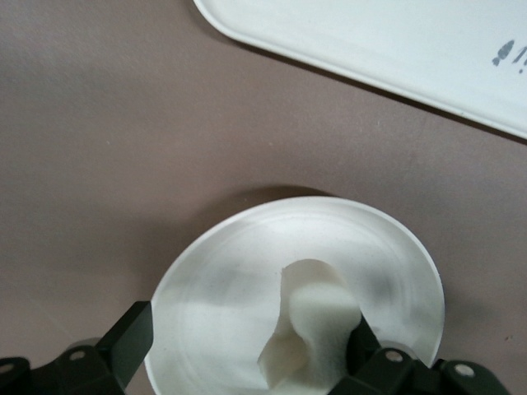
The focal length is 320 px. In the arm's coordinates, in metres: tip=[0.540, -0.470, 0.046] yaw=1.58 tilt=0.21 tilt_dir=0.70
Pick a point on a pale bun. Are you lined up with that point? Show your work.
Pale bun: pixel (316, 317)
Where the gripper would land: (241, 288)
Error right in the image ≈ 0.028 m
Error up in the image ≈ 0.021 m, after correcting for the viewing angle (in raw pixels, the point is below the landing spot)
Image right, in the arm's axes = (cos(yaw), sin(yaw)) = (cos(1.58), sin(1.58)) = (-0.009, 1.000)
Image up, in the arm's axes = (-sin(yaw), cos(yaw)) = (-1.000, -0.009)
Move = error right × image right + error up × image up = 0.028 × (-0.009, 1.000) + 0.021 × (-1.000, -0.009) = (-0.021, 0.028) m
Target = tip + move = (0.540, -0.470) + (-0.021, 0.028) = (0.519, -0.442) m
Distance to move = √((-0.021)² + 0.028²) = 0.035 m
Lined up (within 0.02 m)? 0.035 ≥ 0.02, so no
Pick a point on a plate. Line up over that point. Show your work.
Plate: pixel (230, 263)
Where the gripper would land: (241, 288)
Error right in the image ≈ -0.006 m
Error up in the image ≈ 0.018 m
Image right, in the arm's axes = (cos(yaw), sin(yaw)) = (cos(1.58), sin(1.58)) = (-0.009, 1.000)
Image up, in the arm's axes = (-sin(yaw), cos(yaw)) = (-1.000, -0.009)
Move = error right × image right + error up × image up = -0.006 × (-0.009, 1.000) + 0.018 × (-1.000, -0.009) = (-0.018, -0.006) m
Target = tip + move = (0.540, -0.470) + (-0.018, -0.006) = (0.522, -0.476) m
Distance to move = √((-0.018)² + (-0.006)²) = 0.019 m
Already lined up (within 0.02 m)? 0.019 < 0.02, so yes
